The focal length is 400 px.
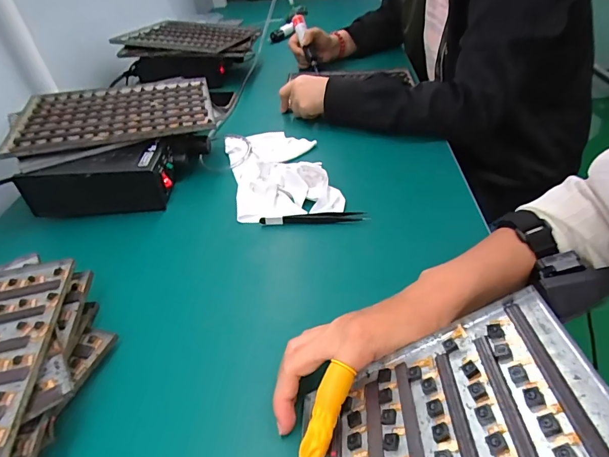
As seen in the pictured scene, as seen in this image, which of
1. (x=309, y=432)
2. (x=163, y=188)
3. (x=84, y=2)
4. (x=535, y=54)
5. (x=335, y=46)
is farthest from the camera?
(x=84, y=2)

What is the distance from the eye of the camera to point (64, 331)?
0.34 meters

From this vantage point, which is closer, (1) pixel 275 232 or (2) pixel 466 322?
(2) pixel 466 322

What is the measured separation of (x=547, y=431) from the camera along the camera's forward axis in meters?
0.18

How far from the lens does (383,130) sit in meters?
0.61

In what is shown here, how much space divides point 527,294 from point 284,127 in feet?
1.77

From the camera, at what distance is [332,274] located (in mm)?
422

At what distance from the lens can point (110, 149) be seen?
52.8 centimetres

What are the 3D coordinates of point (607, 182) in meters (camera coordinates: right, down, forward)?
(0.243, -0.037, 0.299)

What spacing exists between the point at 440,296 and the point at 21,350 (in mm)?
315

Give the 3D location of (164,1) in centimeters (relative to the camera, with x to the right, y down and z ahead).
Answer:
(-43.3, -70.8, 130.4)

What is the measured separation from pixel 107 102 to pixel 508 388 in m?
0.64

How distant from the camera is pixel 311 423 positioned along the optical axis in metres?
0.25

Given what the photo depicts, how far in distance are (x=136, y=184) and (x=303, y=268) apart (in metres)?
0.23

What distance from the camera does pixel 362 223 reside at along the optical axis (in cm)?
45.7

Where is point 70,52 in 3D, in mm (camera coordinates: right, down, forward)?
(-761, -578, 1400)

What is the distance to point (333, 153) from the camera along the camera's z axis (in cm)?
59.9

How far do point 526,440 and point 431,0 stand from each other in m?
0.82

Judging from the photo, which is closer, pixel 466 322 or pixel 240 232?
pixel 466 322

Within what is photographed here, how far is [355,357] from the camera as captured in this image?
0.27 meters

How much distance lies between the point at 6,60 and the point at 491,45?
747 millimetres

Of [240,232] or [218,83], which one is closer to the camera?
[240,232]

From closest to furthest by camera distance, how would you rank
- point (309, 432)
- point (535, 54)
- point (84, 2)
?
point (309, 432) < point (535, 54) < point (84, 2)
